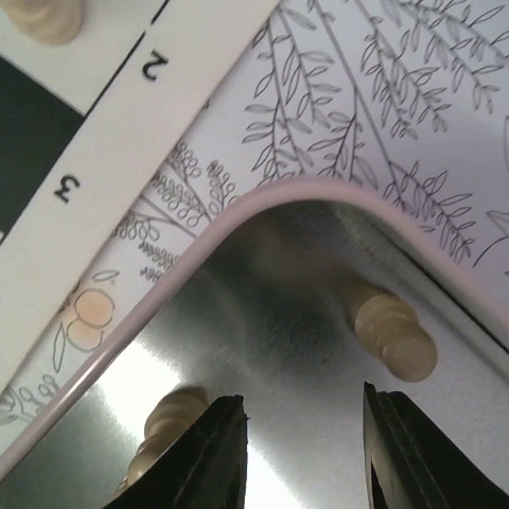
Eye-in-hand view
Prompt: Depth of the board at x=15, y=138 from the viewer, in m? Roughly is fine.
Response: About 0.11 meters.

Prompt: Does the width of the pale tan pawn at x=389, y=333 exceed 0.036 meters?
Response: No.

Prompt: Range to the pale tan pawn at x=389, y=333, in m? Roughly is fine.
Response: About 0.11 meters.

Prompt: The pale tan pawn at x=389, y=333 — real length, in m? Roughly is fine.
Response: About 0.03 meters.

